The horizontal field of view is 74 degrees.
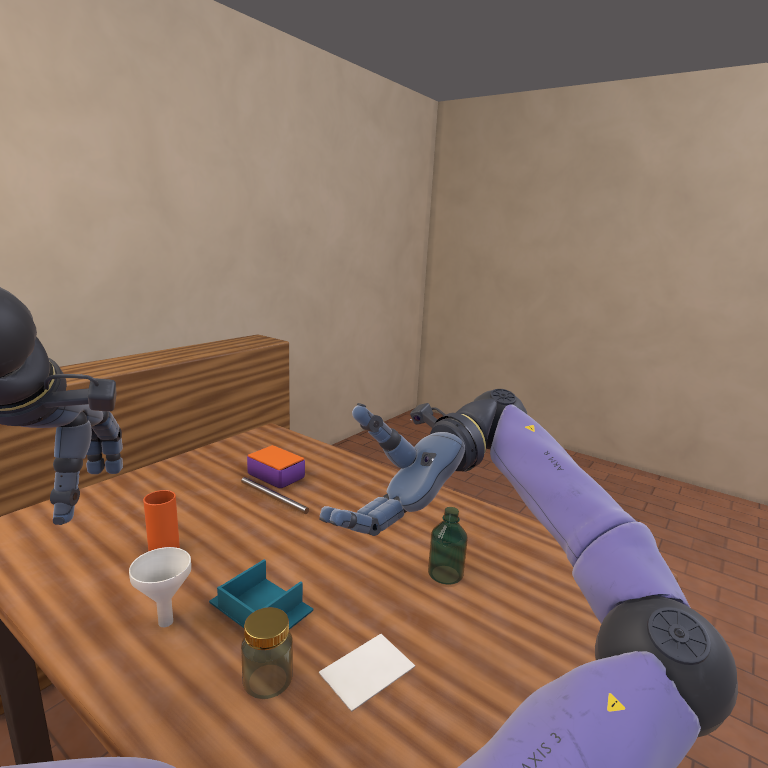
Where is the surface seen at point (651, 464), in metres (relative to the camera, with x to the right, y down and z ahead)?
(1.713, 0.516, 3.233)

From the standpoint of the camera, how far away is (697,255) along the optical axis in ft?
9.38

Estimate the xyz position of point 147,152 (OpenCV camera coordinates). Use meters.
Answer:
(-0.959, -0.939, 2.047)

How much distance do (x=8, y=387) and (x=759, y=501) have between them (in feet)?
11.82

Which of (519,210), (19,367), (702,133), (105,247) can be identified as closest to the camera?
(19,367)

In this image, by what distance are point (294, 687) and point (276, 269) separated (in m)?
2.31

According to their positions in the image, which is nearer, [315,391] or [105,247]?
[105,247]

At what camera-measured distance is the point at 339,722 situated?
665 millimetres

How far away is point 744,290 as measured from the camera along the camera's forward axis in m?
2.76

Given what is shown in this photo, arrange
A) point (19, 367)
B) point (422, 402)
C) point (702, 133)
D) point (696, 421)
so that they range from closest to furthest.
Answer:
point (19, 367) < point (702, 133) < point (696, 421) < point (422, 402)

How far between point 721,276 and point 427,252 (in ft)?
6.31

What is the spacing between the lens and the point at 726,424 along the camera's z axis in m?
2.94

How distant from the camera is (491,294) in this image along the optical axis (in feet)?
11.95

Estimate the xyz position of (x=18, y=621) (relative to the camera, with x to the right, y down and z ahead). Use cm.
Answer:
(-58.3, 37.9, 80.5)

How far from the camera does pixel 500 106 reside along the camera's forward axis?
10.938 ft

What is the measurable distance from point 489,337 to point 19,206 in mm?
2851

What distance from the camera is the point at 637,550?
1.358ft

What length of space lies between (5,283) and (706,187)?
10.920ft

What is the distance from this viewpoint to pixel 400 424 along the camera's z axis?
3.85m

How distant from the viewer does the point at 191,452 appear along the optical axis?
1.42 m

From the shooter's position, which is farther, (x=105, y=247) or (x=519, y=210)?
(x=519, y=210)

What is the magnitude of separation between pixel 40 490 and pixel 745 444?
3.39 metres

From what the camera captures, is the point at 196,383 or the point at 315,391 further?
the point at 315,391
